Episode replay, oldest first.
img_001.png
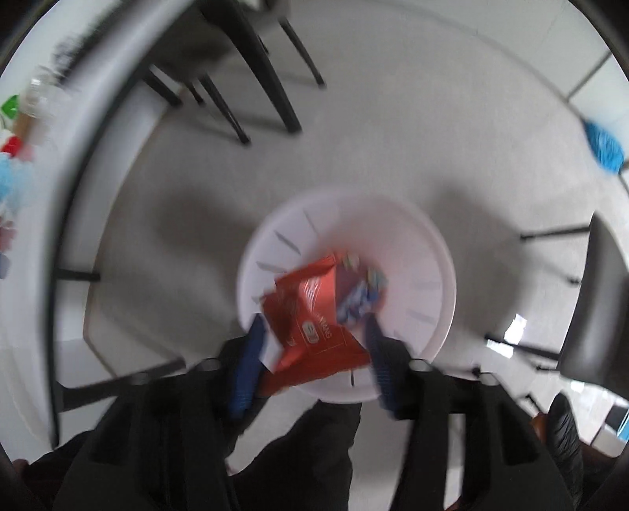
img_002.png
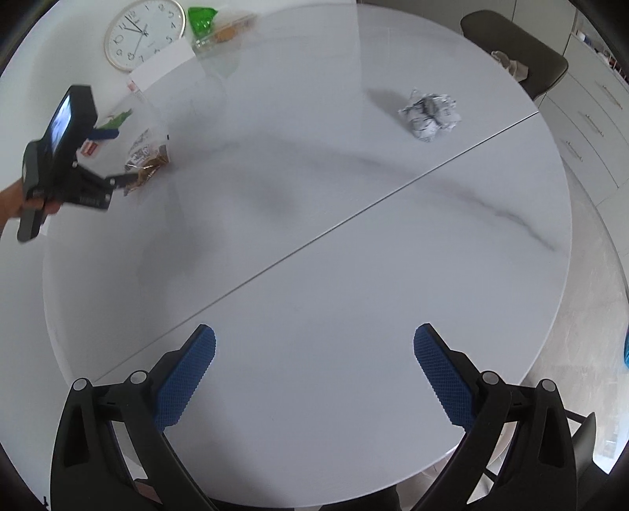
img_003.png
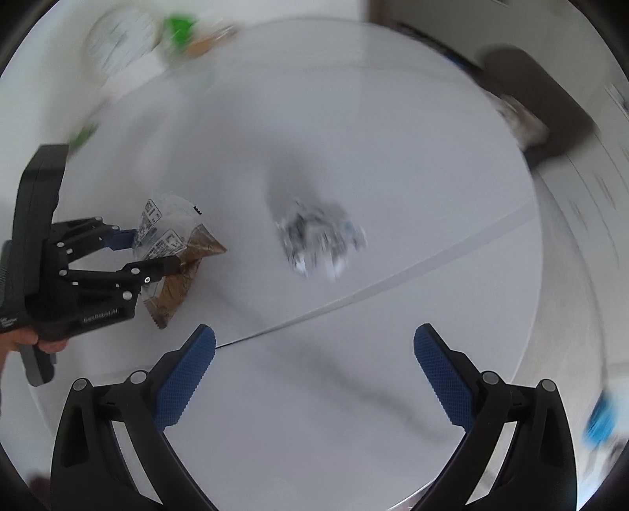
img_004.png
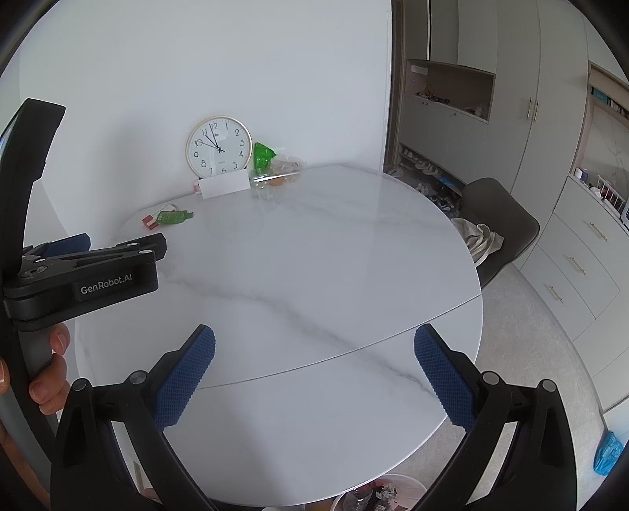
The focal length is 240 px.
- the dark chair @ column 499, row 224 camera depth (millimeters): 715
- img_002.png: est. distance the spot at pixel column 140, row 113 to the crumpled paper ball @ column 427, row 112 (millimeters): 593
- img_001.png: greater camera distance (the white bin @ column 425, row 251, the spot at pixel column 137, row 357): spot at pixel column 137, row 357
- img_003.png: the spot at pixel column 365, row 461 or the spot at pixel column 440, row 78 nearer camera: spot at pixel column 365, row 461
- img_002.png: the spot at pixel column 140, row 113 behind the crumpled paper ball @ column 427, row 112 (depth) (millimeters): 187
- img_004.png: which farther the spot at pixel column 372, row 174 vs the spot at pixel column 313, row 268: spot at pixel column 372, row 174
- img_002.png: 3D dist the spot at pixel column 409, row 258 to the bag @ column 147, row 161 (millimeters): 365
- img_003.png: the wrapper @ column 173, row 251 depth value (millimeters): 180
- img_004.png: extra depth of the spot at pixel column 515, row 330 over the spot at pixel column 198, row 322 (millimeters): 643
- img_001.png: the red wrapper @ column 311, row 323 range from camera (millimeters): 115
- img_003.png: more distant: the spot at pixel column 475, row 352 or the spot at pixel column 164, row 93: spot at pixel column 164, row 93
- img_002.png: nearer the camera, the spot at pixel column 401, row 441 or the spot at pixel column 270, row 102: spot at pixel column 401, row 441
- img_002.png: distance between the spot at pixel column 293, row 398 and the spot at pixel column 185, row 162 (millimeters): 314
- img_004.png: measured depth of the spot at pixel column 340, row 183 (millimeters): 873
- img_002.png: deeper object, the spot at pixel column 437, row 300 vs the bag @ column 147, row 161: bag @ column 147, row 161
